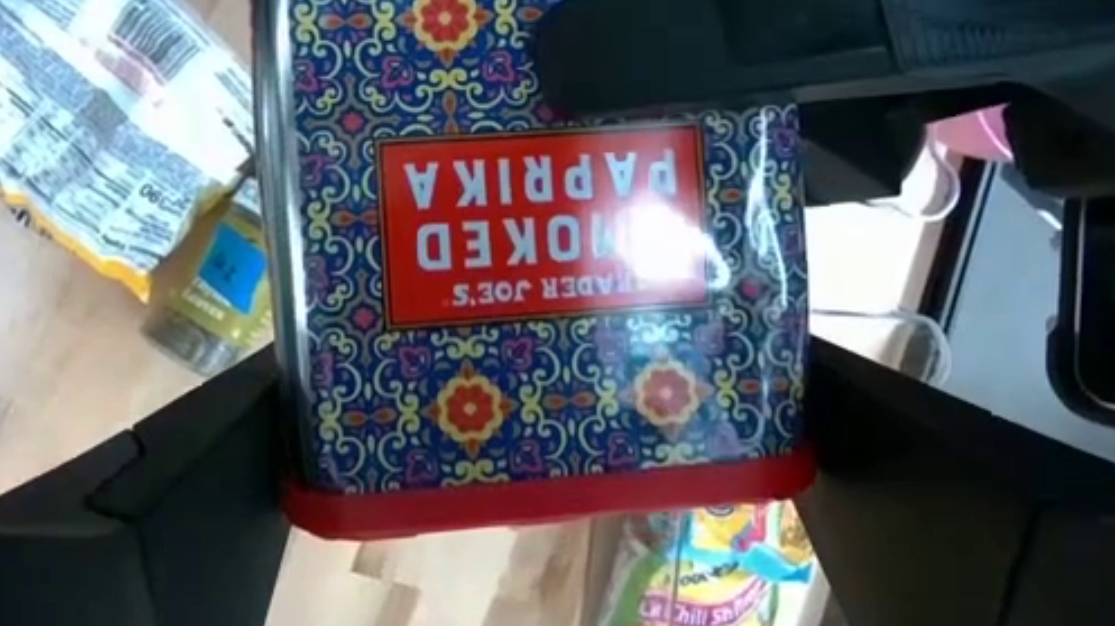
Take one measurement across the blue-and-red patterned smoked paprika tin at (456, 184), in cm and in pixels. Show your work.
Physical size ~ 6.2 cm
Opposite edges: (265, 197), (796, 161)
Size in the image = sqrt((796 - 265)**2 + (197 - 161)**2) = 532 px
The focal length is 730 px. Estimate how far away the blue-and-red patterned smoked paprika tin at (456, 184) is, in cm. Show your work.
Depth = focal length * physical size / size in the image = 730 * 6.2 / 532 = 8.5 cm
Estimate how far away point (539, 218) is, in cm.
8.4
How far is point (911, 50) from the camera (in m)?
0.073
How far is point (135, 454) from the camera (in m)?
0.068
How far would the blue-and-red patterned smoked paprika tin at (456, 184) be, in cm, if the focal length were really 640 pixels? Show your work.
Depth = focal length * physical size / size in the image = 640 * 6.2 / 532 = 7.5 cm
